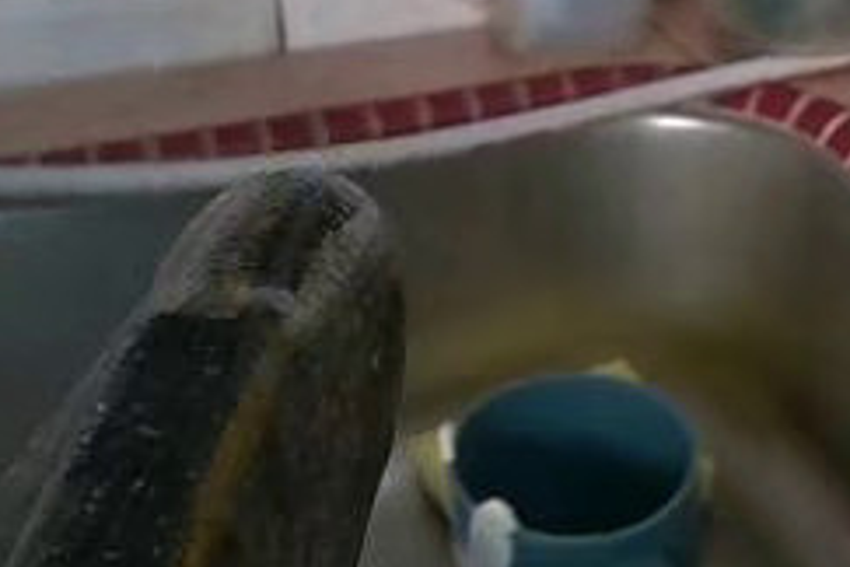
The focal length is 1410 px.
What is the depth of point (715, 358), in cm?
56.5
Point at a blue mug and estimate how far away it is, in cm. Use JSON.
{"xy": [575, 467], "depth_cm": 46.6}
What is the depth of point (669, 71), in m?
0.552
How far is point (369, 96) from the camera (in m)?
0.530
